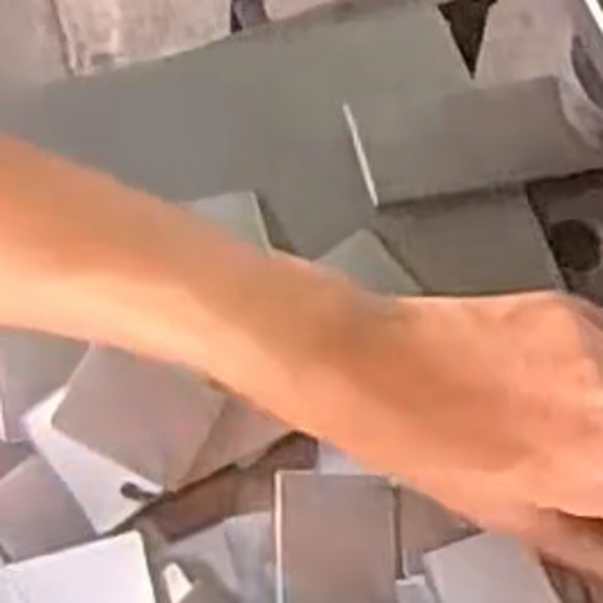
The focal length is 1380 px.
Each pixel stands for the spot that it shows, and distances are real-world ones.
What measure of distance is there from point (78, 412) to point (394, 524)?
0.345ft

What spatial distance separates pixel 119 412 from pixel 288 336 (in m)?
0.085

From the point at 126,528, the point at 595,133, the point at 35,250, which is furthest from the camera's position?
the point at 595,133

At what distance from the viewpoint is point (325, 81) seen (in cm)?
51.2

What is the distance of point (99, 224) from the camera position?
14.60 inches

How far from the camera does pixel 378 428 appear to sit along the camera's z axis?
15.49 inches

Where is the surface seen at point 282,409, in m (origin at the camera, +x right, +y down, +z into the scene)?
(-0.006, 0.030, 0.395)

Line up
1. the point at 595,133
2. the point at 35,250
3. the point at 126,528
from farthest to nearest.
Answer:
the point at 595,133
the point at 126,528
the point at 35,250

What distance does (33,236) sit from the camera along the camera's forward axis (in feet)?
1.191

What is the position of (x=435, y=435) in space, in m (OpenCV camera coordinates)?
(0.036, 0.036, 0.389)

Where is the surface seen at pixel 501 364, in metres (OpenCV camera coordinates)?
(0.054, 0.017, 0.392)

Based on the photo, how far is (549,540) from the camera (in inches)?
16.42

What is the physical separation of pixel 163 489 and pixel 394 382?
3.56 inches

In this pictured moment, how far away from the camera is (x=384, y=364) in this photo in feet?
1.296

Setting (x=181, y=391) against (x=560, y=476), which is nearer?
(x=560, y=476)

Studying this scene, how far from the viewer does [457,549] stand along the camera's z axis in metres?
0.433

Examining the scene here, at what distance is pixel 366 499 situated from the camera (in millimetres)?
440

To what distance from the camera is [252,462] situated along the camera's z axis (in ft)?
1.460

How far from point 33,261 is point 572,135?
0.226 m

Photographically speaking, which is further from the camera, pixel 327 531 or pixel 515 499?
pixel 327 531

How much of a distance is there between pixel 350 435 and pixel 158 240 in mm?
77

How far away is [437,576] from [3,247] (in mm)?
167

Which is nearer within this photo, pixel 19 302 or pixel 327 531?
pixel 19 302
